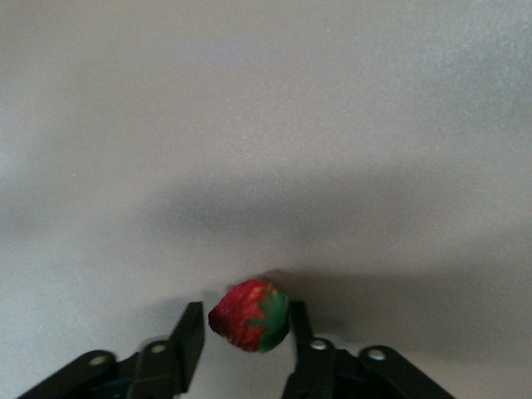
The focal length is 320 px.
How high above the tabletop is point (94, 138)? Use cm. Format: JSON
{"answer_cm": 0.0}

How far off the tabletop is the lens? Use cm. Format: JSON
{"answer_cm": 13.7}

